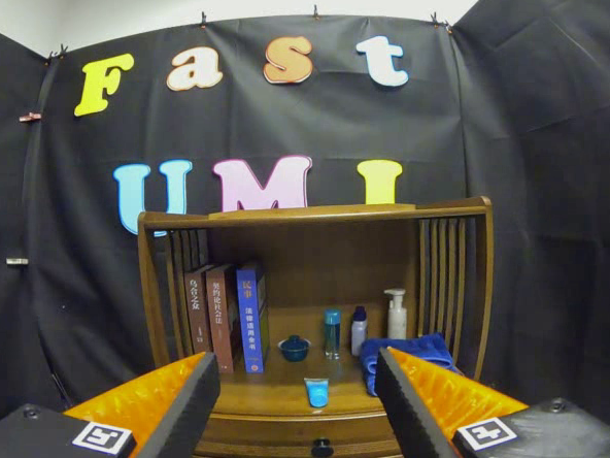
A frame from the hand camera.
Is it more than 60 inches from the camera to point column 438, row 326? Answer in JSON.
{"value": false}
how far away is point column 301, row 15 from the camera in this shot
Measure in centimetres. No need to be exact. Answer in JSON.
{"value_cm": 120}
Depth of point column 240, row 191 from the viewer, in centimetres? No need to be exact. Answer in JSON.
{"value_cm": 115}
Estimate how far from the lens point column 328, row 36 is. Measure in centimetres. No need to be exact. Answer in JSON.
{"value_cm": 120}
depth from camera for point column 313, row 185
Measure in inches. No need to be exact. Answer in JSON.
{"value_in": 46}
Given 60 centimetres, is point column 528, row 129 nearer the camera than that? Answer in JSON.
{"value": false}
